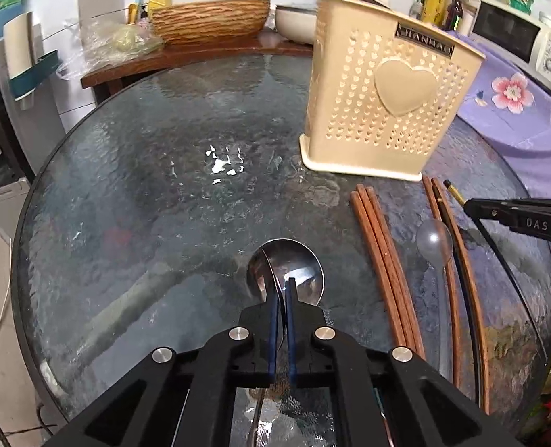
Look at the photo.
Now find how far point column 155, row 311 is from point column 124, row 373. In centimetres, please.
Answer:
about 4.8 cm
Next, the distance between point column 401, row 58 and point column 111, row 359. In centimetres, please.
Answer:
about 28.5 cm
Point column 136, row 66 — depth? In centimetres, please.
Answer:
about 50.1 cm
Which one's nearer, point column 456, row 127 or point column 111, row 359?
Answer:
point column 111, row 359
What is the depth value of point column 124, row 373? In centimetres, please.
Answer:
about 11.0 cm
